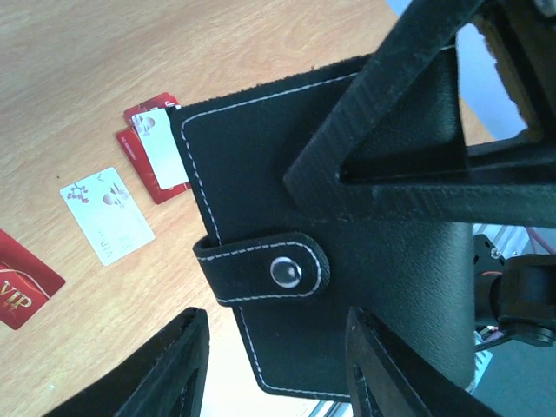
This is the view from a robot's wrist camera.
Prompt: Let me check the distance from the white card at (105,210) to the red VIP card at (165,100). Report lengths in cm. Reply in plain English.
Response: The distance of the white card at (105,210) from the red VIP card at (165,100) is about 13.6 centimetres.

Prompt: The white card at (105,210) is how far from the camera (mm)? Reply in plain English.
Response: From the lens, the white card at (105,210) is about 333 millimetres away.

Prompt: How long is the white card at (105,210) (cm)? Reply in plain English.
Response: Along its longest axis, the white card at (105,210) measures 8.5 centimetres.

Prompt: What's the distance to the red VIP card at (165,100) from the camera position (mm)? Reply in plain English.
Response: The red VIP card at (165,100) has a depth from the camera of 374 millimetres.

